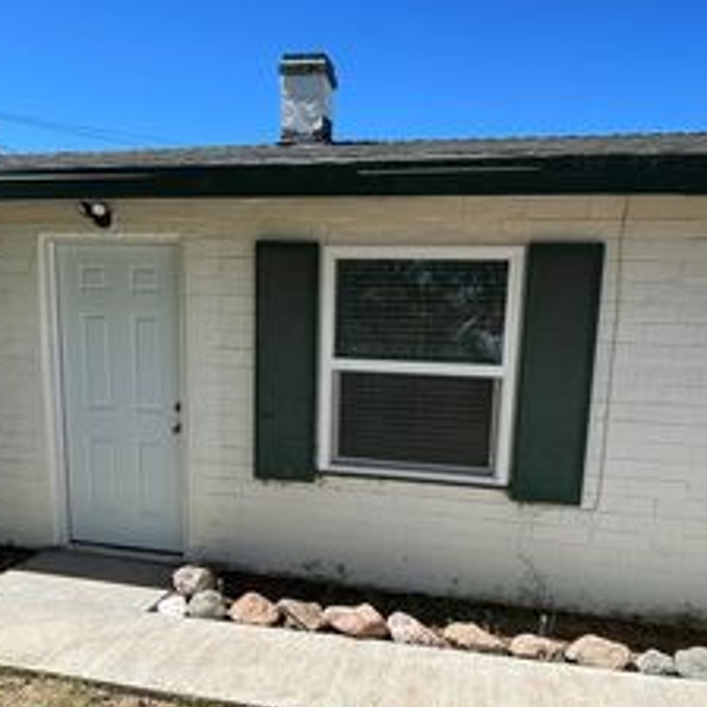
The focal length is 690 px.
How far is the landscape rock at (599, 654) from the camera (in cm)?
361.4
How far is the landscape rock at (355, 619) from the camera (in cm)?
389.5
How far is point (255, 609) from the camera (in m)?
3.992
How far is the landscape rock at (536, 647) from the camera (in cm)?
368.9
